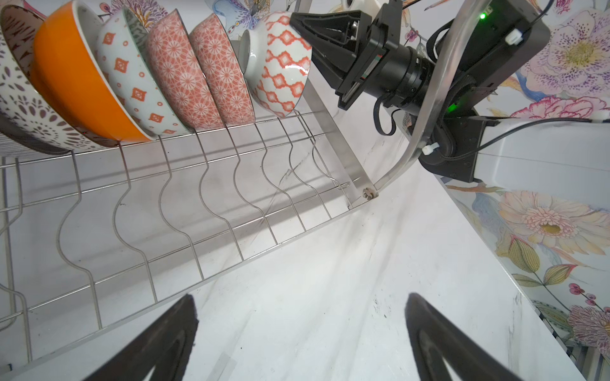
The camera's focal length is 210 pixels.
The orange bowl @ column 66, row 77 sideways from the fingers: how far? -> 16.7 cm left.
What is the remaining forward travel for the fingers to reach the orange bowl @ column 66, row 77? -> ~11.0 cm.
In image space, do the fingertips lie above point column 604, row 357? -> Yes.
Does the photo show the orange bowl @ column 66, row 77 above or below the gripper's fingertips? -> Above.
